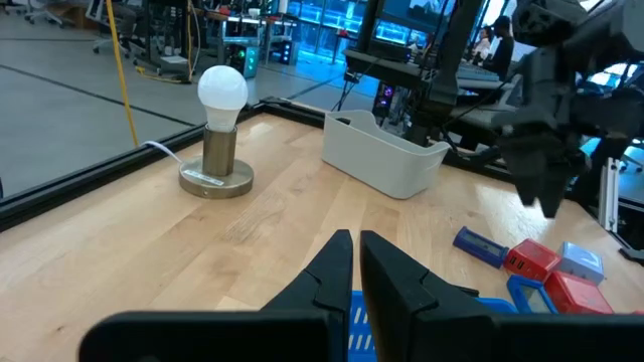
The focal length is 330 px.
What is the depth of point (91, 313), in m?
0.240
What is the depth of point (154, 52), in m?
3.914
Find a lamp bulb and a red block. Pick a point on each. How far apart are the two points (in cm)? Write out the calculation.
Lamp bulb: pixel (222, 91), depth: about 37.9 cm
Red block: pixel (530, 261), depth: about 38.2 cm
Offset across the image: about 41.4 cm
Depth offset = 38.2 - 37.9 = 0.3 cm
Total distance = sqrt(offset across the image^2 + depth offset^2) = sqrt(41.4^2 + 0.3^2) = 41.4 cm
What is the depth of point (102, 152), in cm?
216.0
